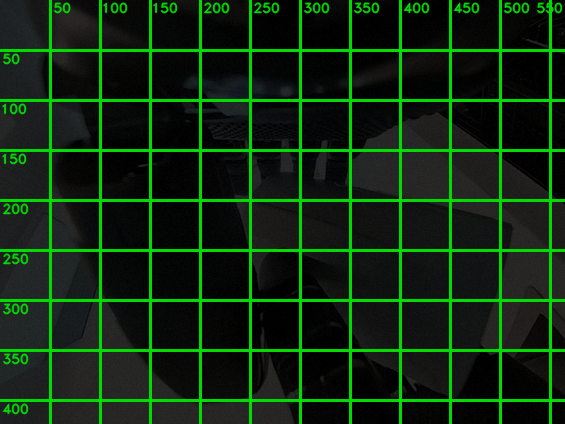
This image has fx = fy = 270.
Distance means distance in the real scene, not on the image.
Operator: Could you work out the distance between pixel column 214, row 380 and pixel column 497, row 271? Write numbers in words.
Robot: eighty-one millimetres
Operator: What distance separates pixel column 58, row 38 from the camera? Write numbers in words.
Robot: forty-one millimetres
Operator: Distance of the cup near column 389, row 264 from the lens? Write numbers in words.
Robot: eighty-one millimetres
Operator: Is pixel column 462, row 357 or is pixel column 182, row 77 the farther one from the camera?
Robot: pixel column 462, row 357
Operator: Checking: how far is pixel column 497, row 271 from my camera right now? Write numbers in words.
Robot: seventy-three millimetres
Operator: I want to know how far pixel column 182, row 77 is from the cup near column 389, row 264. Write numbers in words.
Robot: seventy-two millimetres
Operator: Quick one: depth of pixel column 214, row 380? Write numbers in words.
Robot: sixty-nine millimetres
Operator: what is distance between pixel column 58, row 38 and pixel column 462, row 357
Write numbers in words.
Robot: one hundred eleven millimetres
